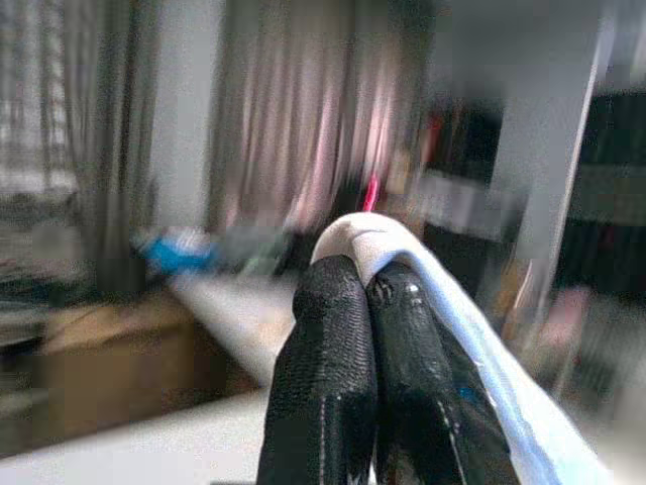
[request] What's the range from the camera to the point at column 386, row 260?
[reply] 0.086 m
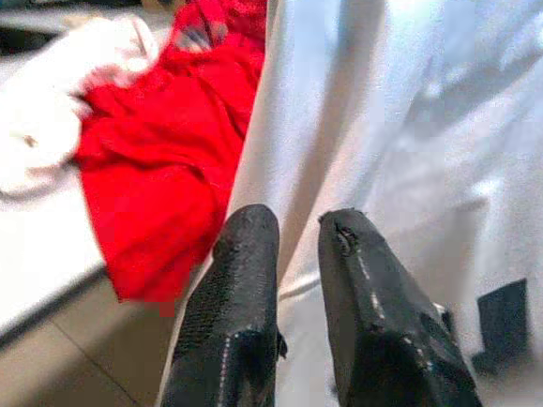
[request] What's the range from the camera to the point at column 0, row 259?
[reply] 0.289 m
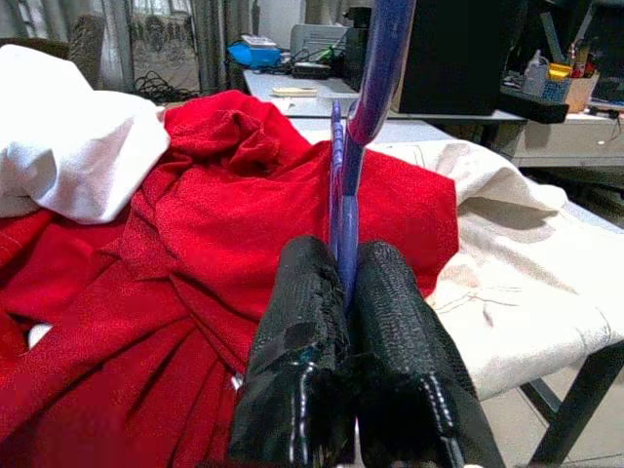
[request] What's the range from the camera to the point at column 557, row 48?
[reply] 1.069 m
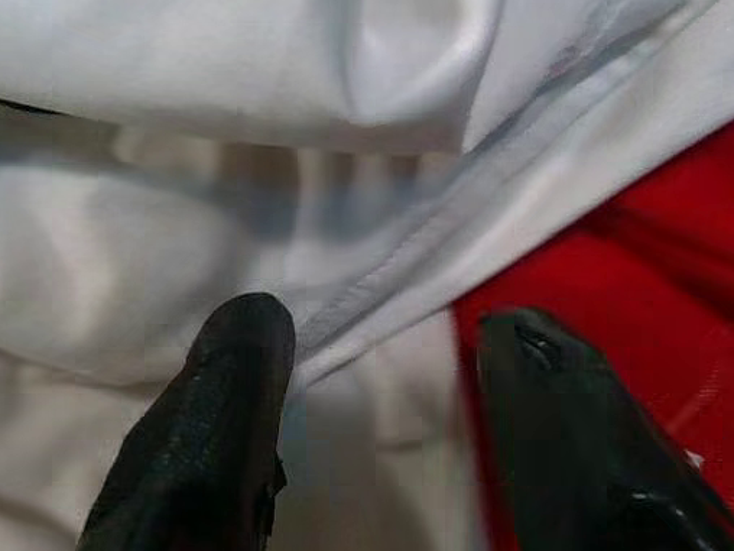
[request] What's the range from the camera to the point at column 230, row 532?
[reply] 0.062 m
